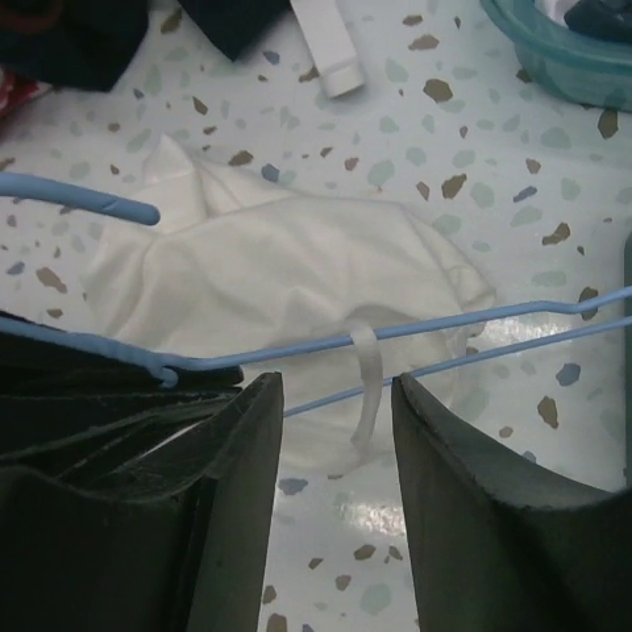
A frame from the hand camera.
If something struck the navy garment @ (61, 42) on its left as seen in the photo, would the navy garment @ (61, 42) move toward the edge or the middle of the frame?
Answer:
the middle
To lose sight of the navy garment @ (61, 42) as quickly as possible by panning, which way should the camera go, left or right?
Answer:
right
